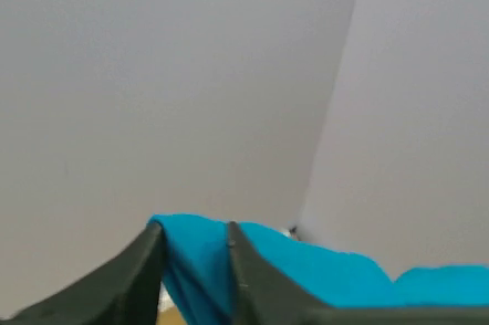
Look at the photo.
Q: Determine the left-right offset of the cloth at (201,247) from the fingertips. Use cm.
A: right by 0.4cm
